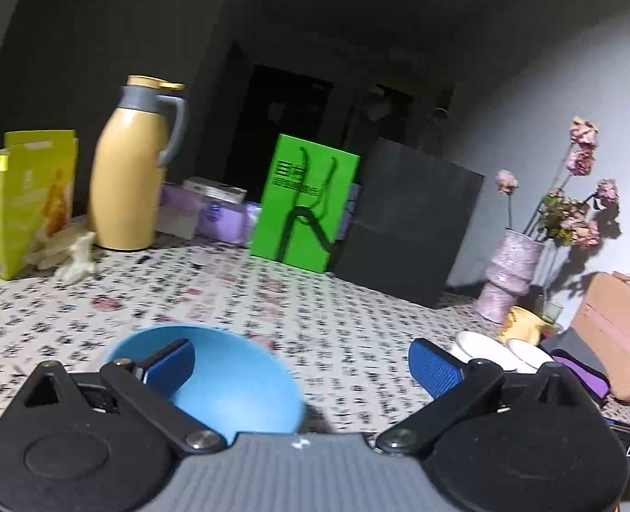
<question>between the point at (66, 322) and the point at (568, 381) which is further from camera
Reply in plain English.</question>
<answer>That would be the point at (66, 322).</answer>
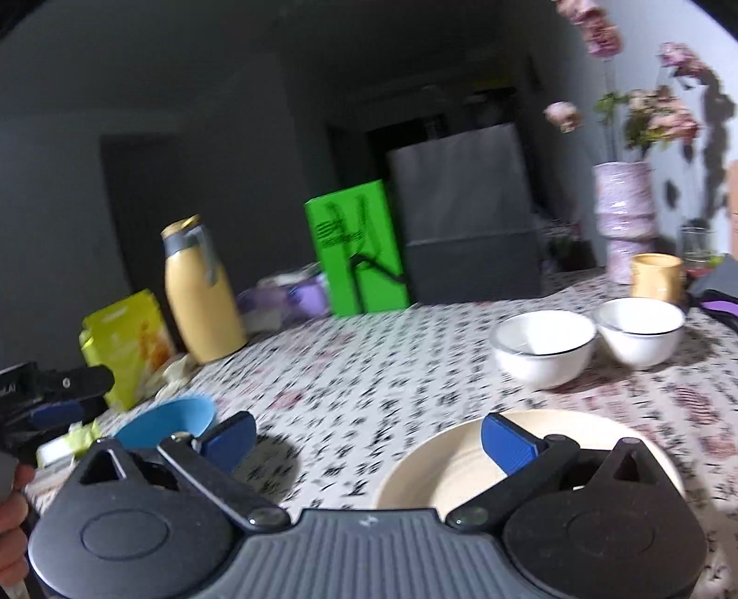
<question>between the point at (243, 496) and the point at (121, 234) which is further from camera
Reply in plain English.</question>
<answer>That would be the point at (121, 234).</answer>
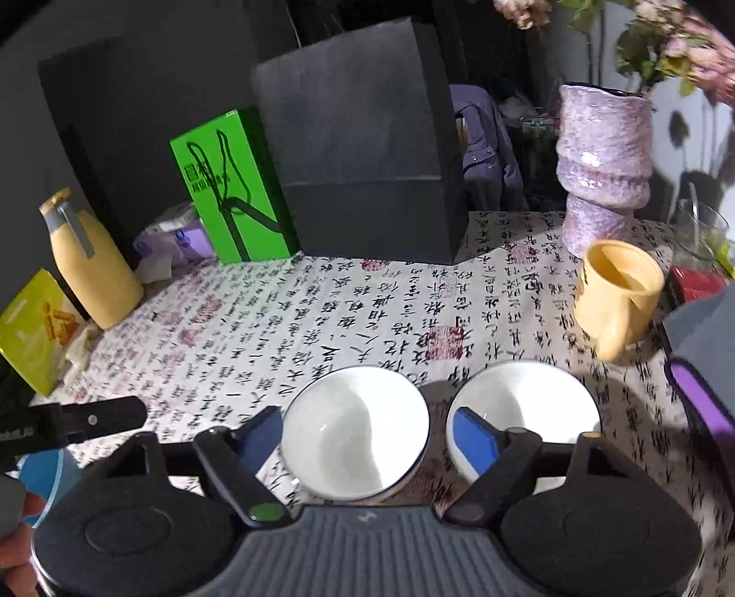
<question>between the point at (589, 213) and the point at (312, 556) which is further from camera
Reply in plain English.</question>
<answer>That would be the point at (589, 213).</answer>
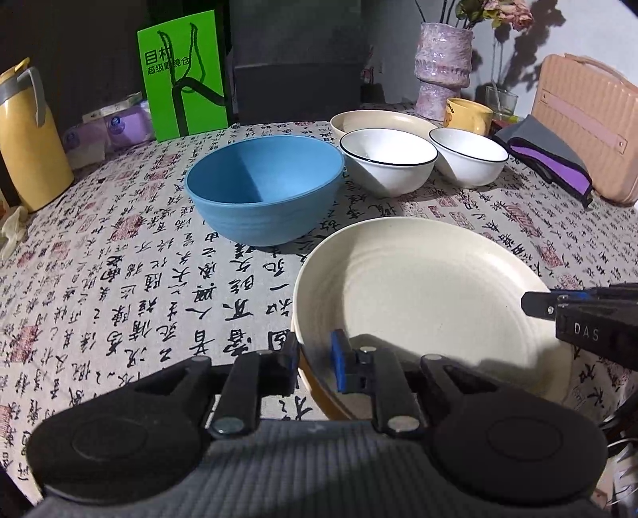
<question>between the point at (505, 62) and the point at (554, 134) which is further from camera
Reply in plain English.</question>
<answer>That would be the point at (505, 62).</answer>
